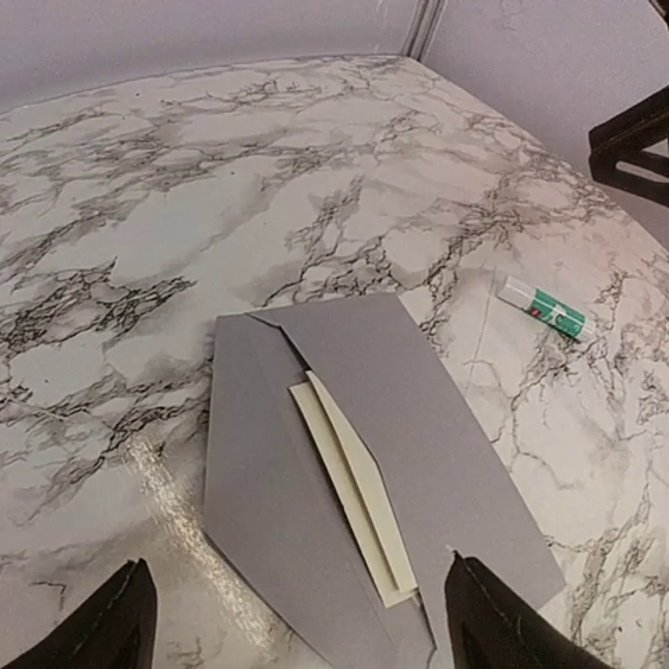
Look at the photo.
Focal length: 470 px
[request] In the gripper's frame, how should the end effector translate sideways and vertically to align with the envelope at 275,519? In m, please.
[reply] 0.012 left / 0.078 down
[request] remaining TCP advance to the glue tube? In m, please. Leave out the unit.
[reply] 0.249
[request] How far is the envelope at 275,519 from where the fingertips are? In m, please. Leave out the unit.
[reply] 0.125
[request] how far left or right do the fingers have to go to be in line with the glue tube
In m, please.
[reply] 0.164 right
